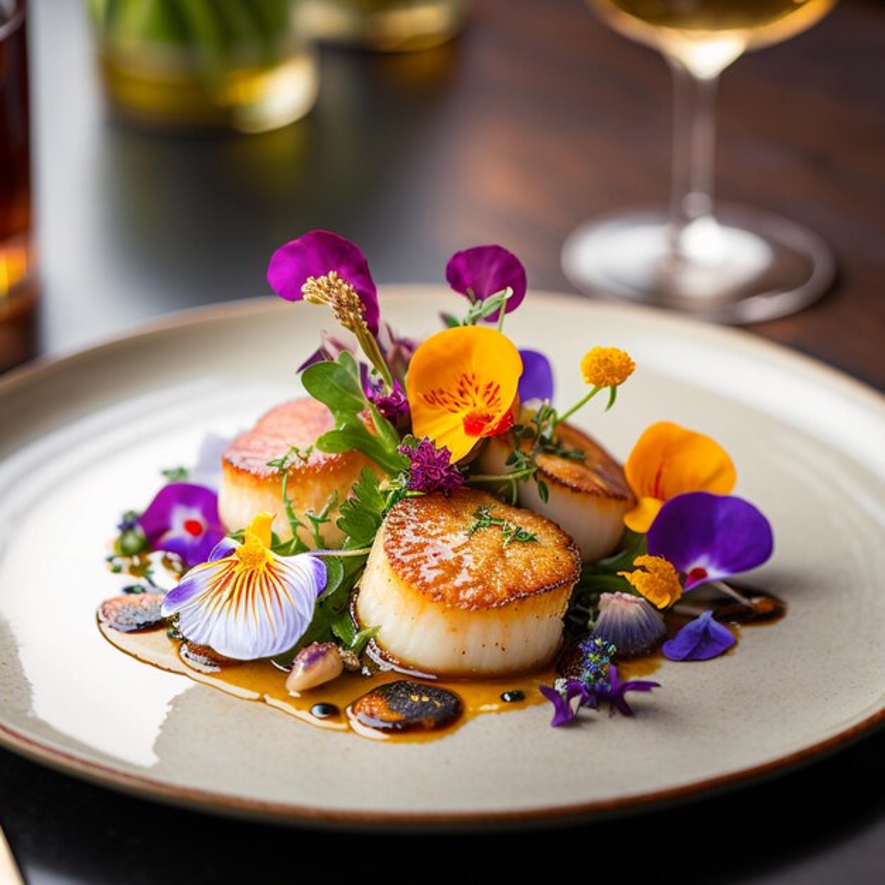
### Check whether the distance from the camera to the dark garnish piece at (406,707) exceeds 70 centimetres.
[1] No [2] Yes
1

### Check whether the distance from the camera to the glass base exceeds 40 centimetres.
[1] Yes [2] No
1

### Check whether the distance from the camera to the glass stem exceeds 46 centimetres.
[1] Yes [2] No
1

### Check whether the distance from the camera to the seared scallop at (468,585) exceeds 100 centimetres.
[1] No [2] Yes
1

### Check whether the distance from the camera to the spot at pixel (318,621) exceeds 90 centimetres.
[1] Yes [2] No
2

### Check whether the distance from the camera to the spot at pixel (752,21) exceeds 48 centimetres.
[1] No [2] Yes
2

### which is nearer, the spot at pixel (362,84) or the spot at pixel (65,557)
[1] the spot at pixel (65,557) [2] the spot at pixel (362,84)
1

